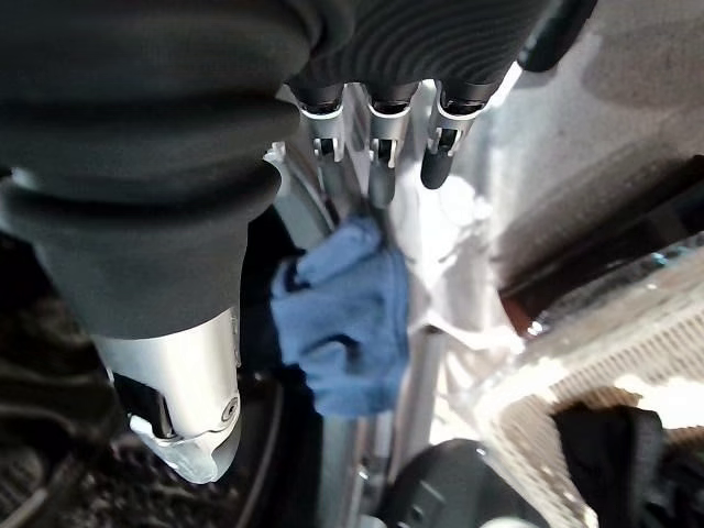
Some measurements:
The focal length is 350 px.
the surface at 328,244–the surface at 219,268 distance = 19 cm
distance between the surface at 674,70 and the surface at 369,277 = 50 cm
the surface at 594,218 distance from lens = 54 cm
lens-to-surface at 674,70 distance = 42 cm
depth to the surface at 666,42 = 41 cm
the surface at 666,42 → the surface at 594,218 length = 23 cm
range to the surface at 219,268 = 7 cm
